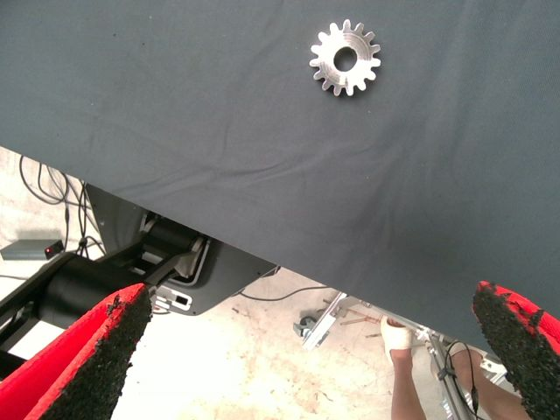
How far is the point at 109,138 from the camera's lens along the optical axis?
0.311m

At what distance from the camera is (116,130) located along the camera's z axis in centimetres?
30.9

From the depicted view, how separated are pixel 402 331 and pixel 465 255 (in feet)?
3.881

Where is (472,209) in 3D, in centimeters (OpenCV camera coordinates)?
(16.8, 0.4, 29.9)

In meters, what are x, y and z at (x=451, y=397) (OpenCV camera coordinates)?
(0.513, 0.593, 1.024)

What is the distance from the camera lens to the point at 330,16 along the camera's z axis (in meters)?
0.257

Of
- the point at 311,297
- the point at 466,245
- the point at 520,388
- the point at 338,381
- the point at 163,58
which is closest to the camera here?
the point at 520,388

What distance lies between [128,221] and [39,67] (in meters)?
0.822

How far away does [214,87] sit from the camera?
0.942 feet

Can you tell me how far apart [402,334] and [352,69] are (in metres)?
1.342

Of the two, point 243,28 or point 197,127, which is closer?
point 243,28

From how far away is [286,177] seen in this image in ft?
1.012

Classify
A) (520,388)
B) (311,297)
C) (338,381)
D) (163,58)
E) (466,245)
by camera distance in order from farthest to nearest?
1. (338,381)
2. (311,297)
3. (466,245)
4. (163,58)
5. (520,388)

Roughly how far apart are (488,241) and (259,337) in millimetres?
1427

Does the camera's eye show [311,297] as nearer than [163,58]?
No

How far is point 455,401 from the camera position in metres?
1.015

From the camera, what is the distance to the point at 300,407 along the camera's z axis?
168.0cm

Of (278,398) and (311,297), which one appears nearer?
(311,297)

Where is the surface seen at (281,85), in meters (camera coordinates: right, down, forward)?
(-0.003, -0.100, 0.280)

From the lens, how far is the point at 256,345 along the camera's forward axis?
5.212 feet

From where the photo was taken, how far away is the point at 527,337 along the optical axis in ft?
0.250

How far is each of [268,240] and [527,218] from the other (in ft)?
0.770

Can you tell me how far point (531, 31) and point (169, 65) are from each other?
283 mm
